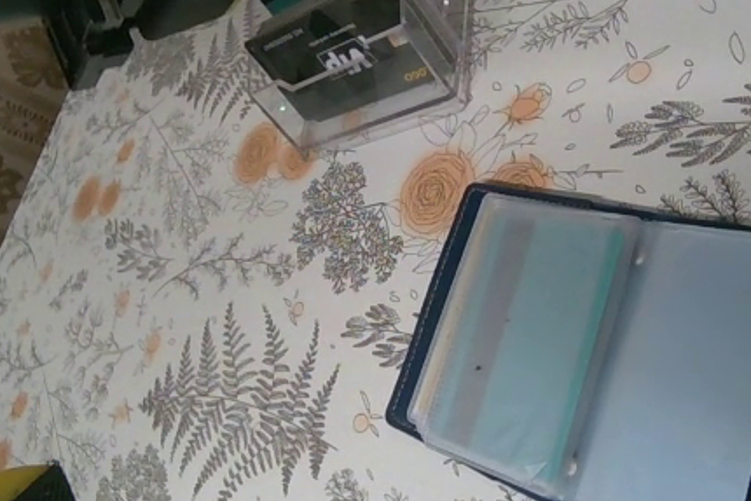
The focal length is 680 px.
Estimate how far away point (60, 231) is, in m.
0.555
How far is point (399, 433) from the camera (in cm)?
27.1
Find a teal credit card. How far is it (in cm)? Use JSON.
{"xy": [530, 322], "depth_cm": 23.8}
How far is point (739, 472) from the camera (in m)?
0.181
